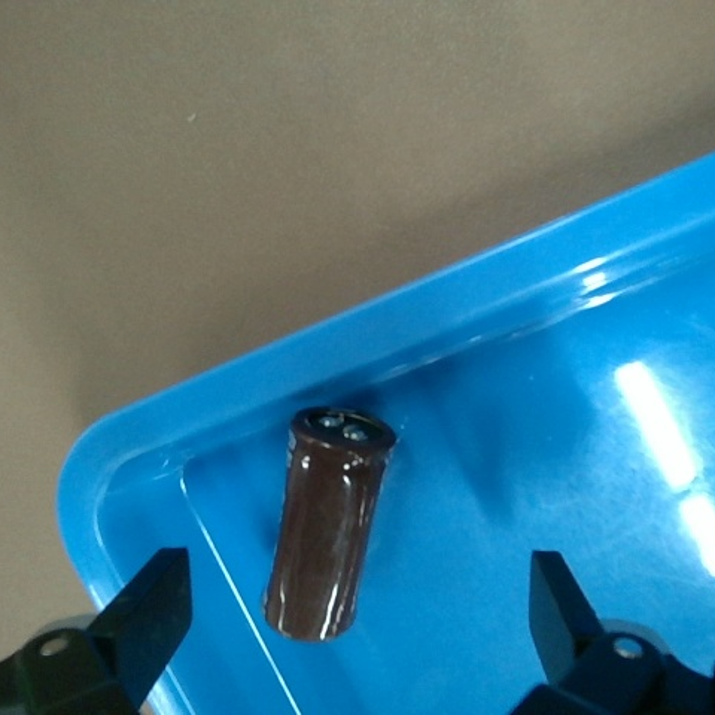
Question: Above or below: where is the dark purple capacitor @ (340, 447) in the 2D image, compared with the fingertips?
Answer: Above

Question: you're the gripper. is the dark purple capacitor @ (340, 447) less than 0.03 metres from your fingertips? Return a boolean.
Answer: False

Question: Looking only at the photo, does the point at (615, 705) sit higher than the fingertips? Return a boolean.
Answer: False

